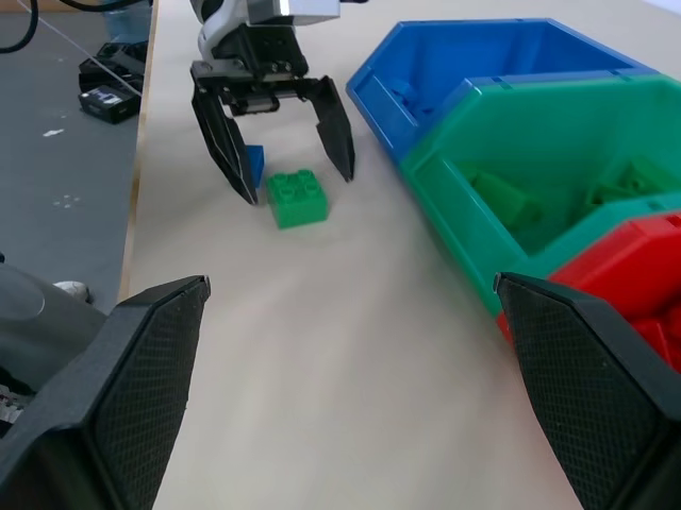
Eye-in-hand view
Which has the larger distance to the camera, the blue bin at [479, 64] or the spot at pixel [437, 288]?
=> The blue bin at [479, 64].
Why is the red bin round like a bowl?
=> It isn't round; it has straight, angled sides.
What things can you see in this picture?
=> Robot grippers, toy blocks, coloured bins, a table and cables.
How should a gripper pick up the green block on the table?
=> Grip it gently by two opposite sides.
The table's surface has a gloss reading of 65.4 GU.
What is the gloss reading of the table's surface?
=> 65.4 GU
